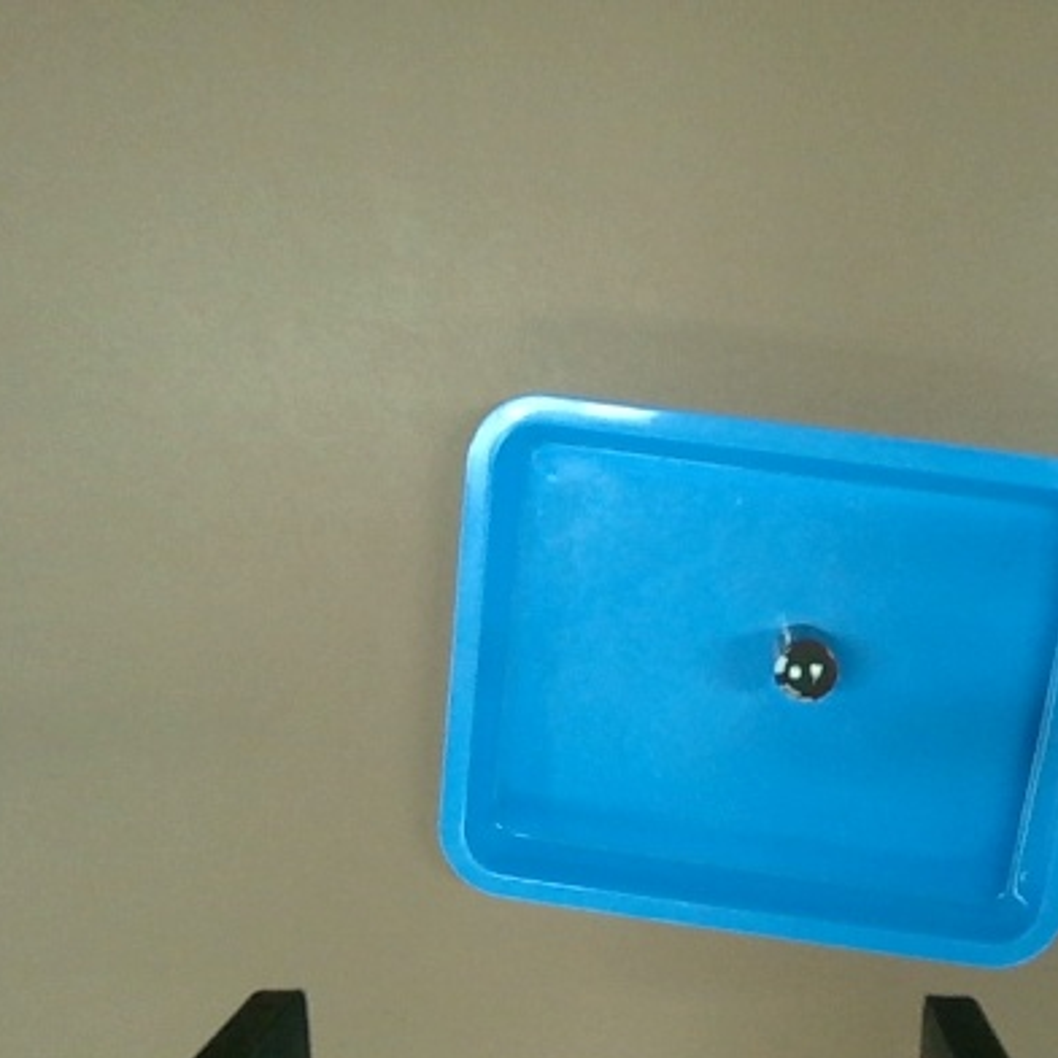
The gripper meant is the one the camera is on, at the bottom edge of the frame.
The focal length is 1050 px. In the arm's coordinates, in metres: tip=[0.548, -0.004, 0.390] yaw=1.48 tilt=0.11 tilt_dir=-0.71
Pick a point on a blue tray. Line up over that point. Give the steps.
Blue tray: at (632, 767)
Going straight down, the gripper lands at: (708, 644)
Gap right in the image ≈ -0.042 m
Gap up in the image ≈ -0.069 m
Image right, in the arm's axes = (cos(yaw), sin(yaw)) = (cos(1.48), sin(1.48)) = (0.091, 0.996)
Image up, in the arm's axes = (-sin(yaw), cos(yaw)) = (-0.996, 0.091)
Move = gap right * image right + gap up * image up = -0.042 * (0.091, 0.996) + (-0.069) * (-0.996, 0.091) = (0.065, -0.048) m
Target = tip + move = (0.548, -0.004) + (0.065, -0.048) = (0.613, -0.052) m
Distance to move = sqrt(0.065^2 + (-0.048)^2) = 0.081 m
Lined up to begin with (within 0.02 m)? 0.081 >= 0.02, so no
